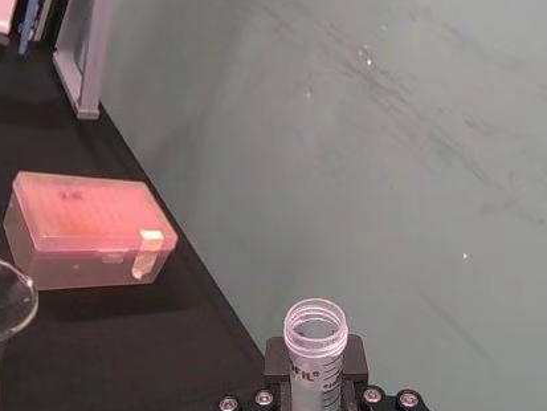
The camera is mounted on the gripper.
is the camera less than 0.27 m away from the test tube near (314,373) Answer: Yes
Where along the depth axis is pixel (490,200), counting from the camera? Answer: It's 67.6 cm away.
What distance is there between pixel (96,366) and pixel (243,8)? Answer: Best guess: 84.0 cm.
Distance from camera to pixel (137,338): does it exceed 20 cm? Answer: Yes
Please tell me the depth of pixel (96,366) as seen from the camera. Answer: Maybe 38.1 cm.
